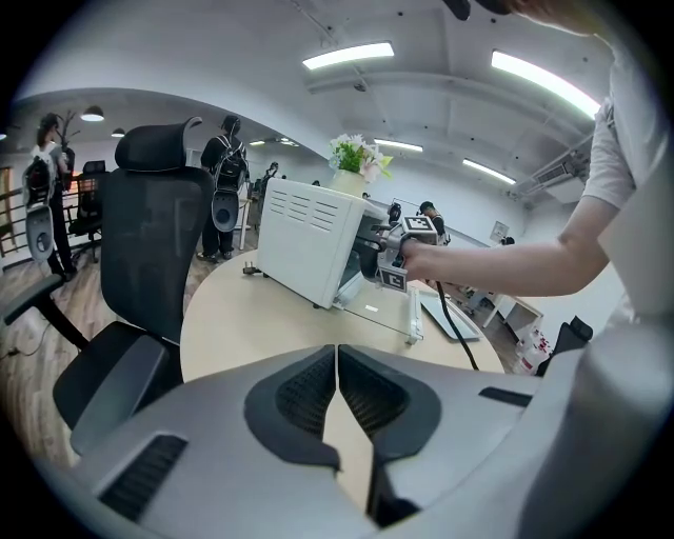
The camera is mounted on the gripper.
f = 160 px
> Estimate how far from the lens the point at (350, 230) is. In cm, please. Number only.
29.7
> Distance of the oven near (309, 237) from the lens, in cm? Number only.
33.5
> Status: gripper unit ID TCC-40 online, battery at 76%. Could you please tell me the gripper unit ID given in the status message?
The gripper unit ID is TCC-40.
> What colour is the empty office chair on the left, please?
The office chair on the left is black.
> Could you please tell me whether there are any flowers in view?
Yes, there are flowers in view.
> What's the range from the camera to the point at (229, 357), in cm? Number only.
20.8
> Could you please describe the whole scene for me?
This is an indoor workspace seen through a wide, fisheye-like lens, with a gripper in the foreground and a pale round table beyond it. A white toaster-oven-like appliance stands on the table with its door open, and a person's arm reaches toward it from the right. Several other people, some wearing backpack-like gear, are in the background under bright ceiling lights.
